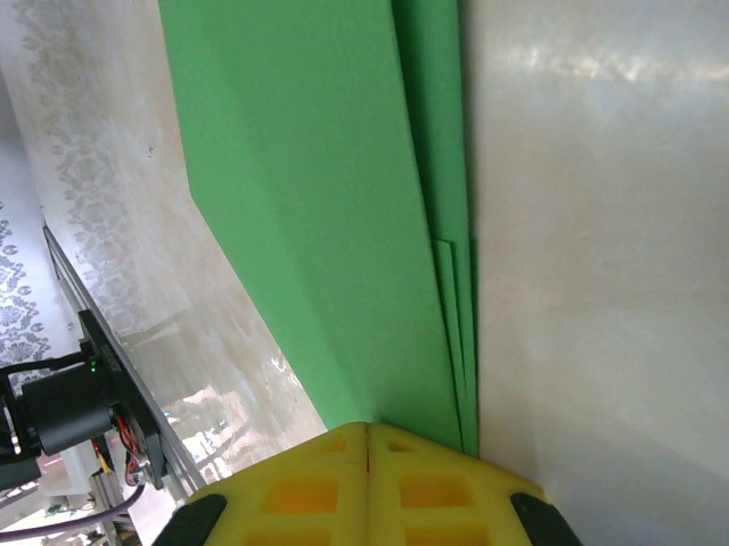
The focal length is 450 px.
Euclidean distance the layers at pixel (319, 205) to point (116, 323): 30.3 centimeters
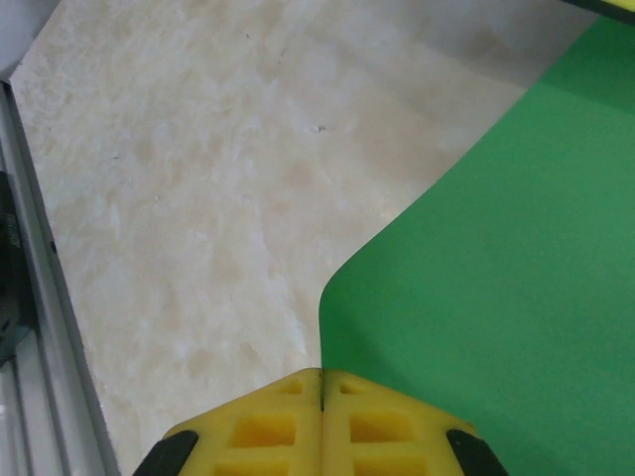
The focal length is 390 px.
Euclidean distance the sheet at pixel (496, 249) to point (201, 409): 13.1 centimeters
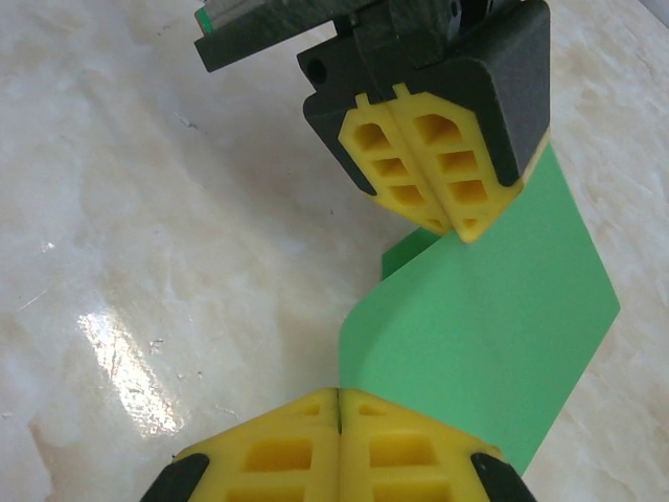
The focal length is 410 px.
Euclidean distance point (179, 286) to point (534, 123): 12.1 centimeters
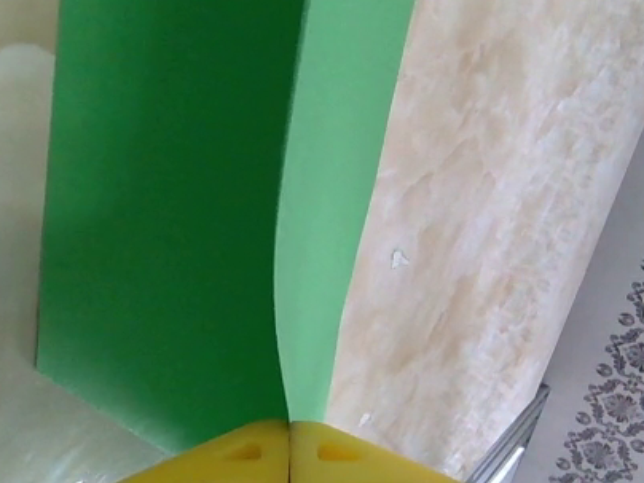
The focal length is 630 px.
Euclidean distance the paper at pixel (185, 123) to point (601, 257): 63.8 centimeters
